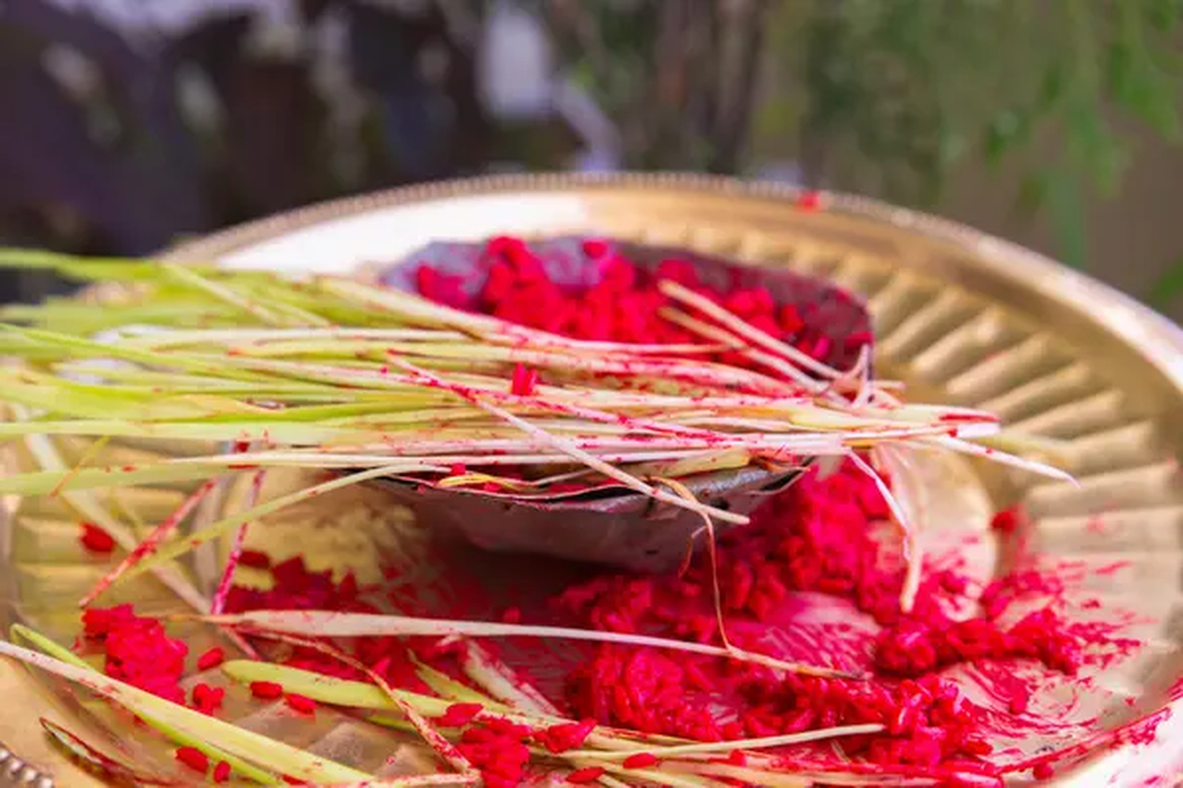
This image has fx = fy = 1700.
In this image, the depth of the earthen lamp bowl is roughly 36.4 cm.
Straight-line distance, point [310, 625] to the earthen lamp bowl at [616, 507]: 7.4 cm.
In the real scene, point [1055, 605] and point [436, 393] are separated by 15.1 cm, point to point.
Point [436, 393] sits 38.8 cm from the camera.
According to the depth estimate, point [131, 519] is 41.4 cm from the camera.
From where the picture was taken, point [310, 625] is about 37.6 cm away.
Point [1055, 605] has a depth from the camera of 39.2 cm.
